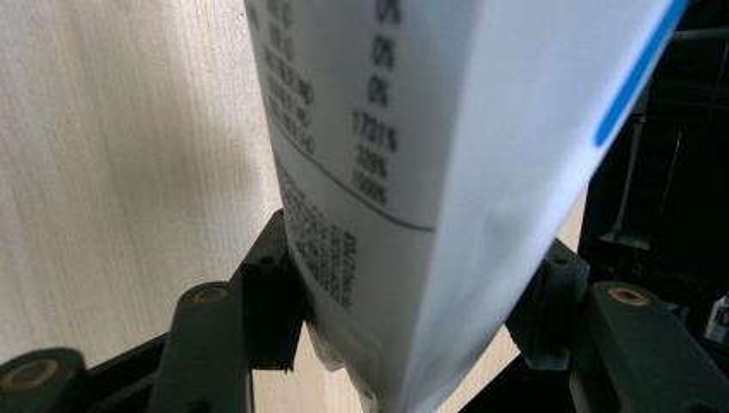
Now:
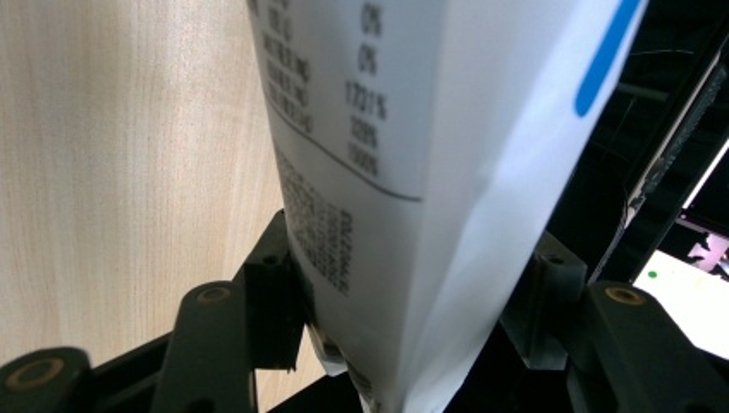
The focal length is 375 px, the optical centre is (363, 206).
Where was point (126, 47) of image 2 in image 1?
[185, 105]
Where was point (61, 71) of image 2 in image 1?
[132, 141]
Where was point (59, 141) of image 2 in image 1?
[140, 211]
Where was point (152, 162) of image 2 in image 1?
[228, 216]
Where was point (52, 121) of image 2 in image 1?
[131, 191]
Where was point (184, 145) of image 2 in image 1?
[256, 192]
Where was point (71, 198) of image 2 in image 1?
[160, 267]
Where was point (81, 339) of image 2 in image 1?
out of view
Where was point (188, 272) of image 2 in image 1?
hidden
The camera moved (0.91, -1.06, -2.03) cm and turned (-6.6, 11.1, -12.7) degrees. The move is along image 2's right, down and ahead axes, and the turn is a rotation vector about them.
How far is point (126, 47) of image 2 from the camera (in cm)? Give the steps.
Same point in image 1: (185, 105)
Lens distortion: small
With the camera's turn undone = (185, 105) rotated by (6.6, -11.1, 12.7) degrees = (112, -11)
Shift in y = -11 - 47 = -58 px
Pixels from centre = -11 - 206 = -217 px
Depth = (focal length * move down - pixels from centre * move ahead) / shift = (375 * (-1.06) - (-217) * (-2.03)) / (-58) = (-397.5 - 440.51) / (-58) = -838.01 / (-58) = 14.4 cm
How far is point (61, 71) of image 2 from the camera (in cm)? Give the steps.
Same point in image 1: (132, 141)
Lens distortion: small
With the camera's turn undone = (132, 141) rotated by (6.6, -11.1, 12.7) degrees = (36, 13)
Shift in y = 13 - 71 = -58 px
Pixels from centre = 13 - 206 = -193 px
Depth = (focal length * move down - pixels from centre * move ahead) / shift = (375 * (-1.06) - (-193) * (-2.03)) / (-58) = (-397.5 - 391.79) / (-58) = -789.29 / (-58) = 13.6 cm
